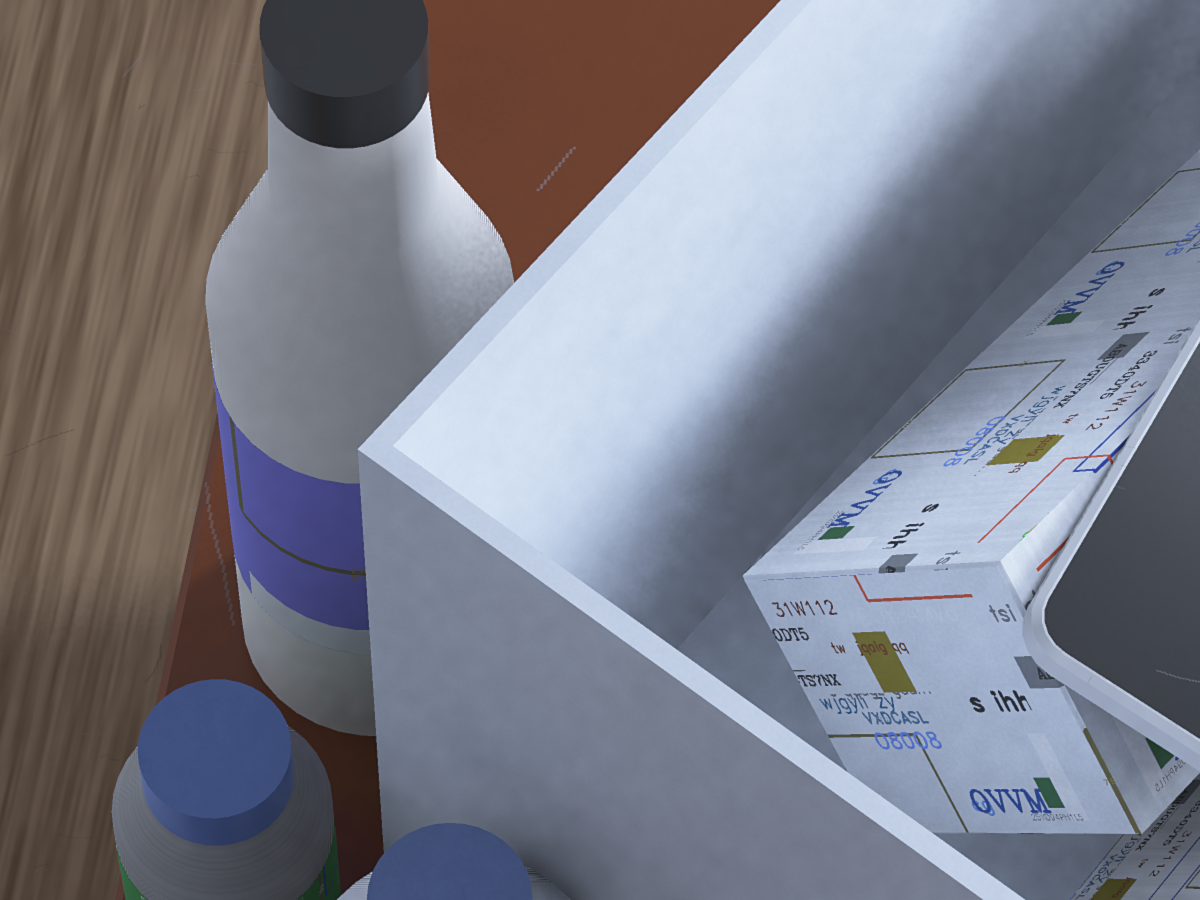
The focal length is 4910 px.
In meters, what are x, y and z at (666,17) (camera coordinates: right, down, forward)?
(0.016, -0.101, 1.150)

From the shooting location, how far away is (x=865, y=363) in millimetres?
1059

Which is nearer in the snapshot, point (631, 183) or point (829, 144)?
point (631, 183)

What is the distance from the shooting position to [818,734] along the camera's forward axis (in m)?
1.059

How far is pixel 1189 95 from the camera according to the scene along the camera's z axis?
1138mm

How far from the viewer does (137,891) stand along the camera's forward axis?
0.986 metres

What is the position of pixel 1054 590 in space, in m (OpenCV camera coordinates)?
(0.085, 0.026, 0.915)

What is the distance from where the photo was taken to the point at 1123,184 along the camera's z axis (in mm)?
1126

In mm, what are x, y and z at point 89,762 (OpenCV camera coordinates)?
(-203, 124, 1949)

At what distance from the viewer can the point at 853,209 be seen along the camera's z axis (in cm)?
98.6

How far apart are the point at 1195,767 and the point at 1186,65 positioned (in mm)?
268

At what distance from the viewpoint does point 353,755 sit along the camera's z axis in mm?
1058

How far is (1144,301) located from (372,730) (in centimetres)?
19.3

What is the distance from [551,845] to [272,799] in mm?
65

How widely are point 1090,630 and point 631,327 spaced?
10.2 centimetres

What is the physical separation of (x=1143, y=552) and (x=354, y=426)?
152 mm

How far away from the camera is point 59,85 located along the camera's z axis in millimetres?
2102

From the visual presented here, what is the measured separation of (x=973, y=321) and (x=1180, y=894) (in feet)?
0.653

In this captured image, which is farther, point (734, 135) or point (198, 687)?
point (198, 687)

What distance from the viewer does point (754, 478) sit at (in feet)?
3.412

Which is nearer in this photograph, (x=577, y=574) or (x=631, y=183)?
(x=631, y=183)
